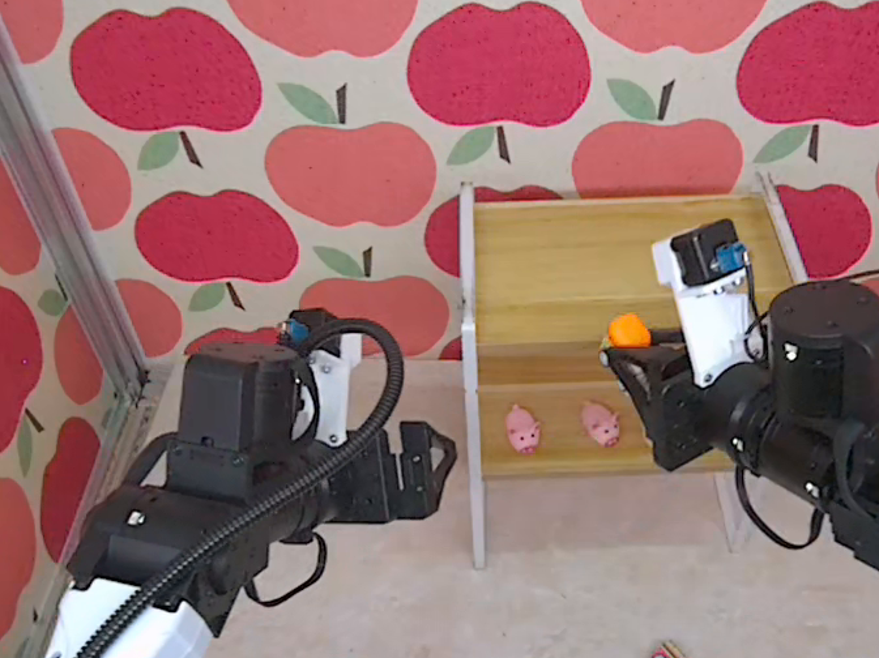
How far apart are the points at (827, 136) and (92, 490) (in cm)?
95.6
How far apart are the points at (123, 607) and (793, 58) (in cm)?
83.7
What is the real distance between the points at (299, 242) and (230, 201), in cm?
9.0
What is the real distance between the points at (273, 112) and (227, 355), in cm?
56.4
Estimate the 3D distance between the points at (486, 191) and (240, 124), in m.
0.273
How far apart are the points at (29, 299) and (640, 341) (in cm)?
73.8
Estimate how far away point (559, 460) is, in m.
0.945
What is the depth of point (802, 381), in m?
0.492
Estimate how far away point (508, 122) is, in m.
1.017
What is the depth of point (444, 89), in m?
0.994
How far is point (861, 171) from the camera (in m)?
1.066
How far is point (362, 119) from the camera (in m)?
1.015
